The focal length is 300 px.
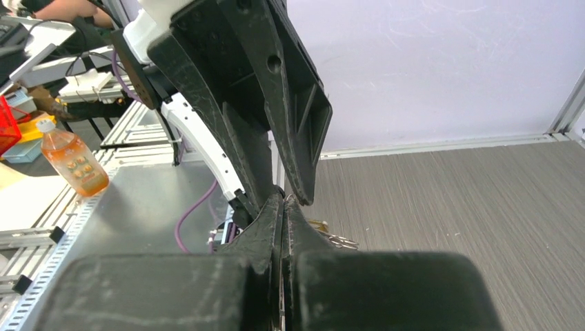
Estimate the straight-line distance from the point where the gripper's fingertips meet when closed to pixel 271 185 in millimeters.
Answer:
43

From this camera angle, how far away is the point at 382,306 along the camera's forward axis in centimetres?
3.1

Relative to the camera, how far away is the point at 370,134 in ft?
2.68

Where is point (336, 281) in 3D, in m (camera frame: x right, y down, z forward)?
(0.005, 0.012, 0.033)

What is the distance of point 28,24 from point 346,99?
629 millimetres

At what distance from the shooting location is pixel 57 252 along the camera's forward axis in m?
0.64

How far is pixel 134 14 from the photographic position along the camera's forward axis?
60.8cm

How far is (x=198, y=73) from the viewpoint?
17.0cm

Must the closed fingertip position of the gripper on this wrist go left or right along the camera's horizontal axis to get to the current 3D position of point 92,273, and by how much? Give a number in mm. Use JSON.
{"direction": "left", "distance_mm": 19}

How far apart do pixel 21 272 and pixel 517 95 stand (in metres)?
1.19

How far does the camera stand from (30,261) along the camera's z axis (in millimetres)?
626

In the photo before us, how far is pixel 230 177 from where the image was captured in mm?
492

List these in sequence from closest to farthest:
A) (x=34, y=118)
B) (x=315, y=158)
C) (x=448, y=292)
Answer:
(x=448, y=292), (x=315, y=158), (x=34, y=118)

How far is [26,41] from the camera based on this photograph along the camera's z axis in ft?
1.50

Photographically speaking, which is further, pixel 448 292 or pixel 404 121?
pixel 404 121

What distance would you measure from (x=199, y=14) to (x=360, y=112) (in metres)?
0.65

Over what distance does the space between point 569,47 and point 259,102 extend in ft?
2.65

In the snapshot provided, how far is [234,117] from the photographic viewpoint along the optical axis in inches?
7.22

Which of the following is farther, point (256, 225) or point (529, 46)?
point (529, 46)

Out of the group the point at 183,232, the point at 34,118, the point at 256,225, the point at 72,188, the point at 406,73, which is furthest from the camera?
the point at 34,118

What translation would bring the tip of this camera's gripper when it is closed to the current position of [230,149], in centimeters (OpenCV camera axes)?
(-3.2, -3.0, 2.9)

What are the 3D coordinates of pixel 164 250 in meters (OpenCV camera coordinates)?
(-0.255, 0.167, 0.608)

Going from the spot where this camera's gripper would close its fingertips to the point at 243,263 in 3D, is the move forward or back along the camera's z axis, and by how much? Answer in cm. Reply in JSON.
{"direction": "back", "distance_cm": 10.8}

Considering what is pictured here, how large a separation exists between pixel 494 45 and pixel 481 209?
14.21 inches

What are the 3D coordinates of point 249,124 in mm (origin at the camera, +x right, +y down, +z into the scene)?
(-26, -30, 198)

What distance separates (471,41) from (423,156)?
0.892 ft

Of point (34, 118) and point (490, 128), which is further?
point (34, 118)
